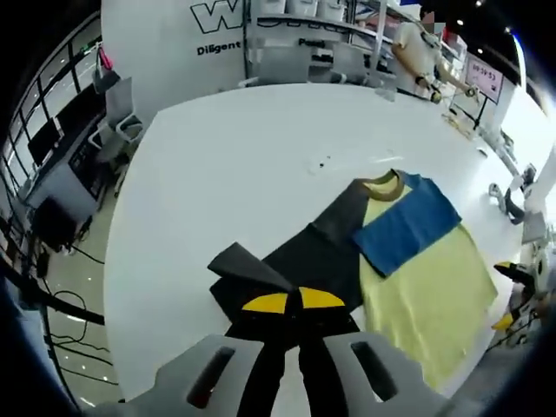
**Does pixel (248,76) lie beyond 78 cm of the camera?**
Yes.

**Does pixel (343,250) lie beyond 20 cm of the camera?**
Yes.

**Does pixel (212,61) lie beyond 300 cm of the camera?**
No.

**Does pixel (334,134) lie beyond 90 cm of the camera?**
No.

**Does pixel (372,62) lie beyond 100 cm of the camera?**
Yes.

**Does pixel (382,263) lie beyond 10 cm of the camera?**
Yes.

